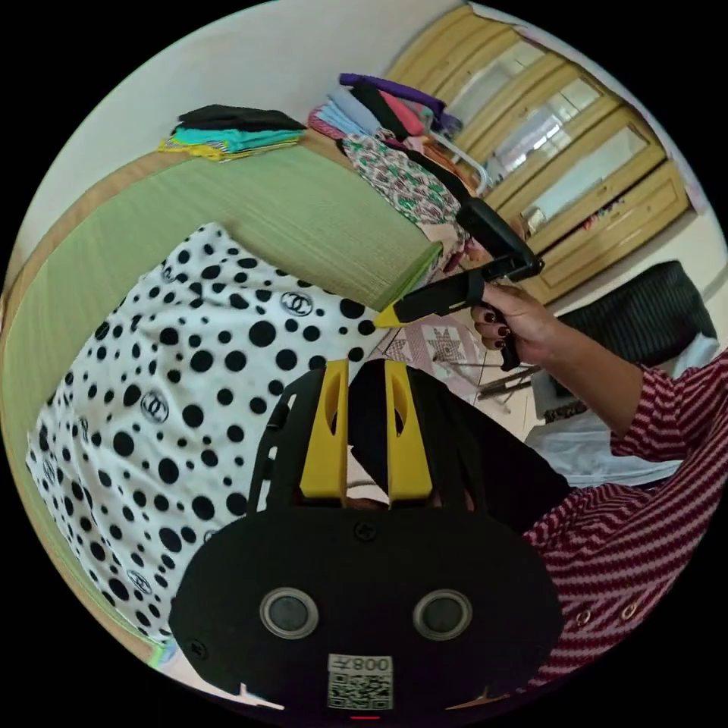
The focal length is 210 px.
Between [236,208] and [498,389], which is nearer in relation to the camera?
[236,208]

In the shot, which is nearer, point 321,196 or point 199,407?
point 199,407

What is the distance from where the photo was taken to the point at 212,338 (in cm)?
24.7

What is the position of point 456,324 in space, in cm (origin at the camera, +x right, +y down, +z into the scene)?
(64.5, -33.5, 144.5)

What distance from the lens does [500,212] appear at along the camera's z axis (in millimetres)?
1051

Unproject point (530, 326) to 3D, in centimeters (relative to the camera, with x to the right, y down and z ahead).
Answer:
(16.0, -4.3, 17.1)

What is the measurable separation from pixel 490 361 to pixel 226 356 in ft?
5.52

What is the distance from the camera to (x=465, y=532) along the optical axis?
45 mm

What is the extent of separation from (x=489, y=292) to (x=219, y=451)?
0.35m

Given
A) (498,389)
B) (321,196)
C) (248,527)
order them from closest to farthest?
(248,527) → (321,196) → (498,389)

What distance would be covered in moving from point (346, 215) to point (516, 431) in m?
1.83

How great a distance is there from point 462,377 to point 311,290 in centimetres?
124.0

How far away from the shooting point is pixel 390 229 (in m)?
0.45

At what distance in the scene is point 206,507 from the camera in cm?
18.5

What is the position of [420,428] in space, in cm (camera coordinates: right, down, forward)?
(2.1, 2.3, 8.2)

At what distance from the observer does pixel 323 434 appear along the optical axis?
79mm

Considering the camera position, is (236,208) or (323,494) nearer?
(323,494)

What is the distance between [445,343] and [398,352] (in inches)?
14.85

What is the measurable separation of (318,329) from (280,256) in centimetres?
17.8

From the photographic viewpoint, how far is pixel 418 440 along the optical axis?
7.7 centimetres

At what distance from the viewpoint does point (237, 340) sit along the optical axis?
0.26 metres

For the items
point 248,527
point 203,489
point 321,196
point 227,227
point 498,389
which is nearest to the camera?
point 248,527

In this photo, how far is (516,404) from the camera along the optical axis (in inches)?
59.12
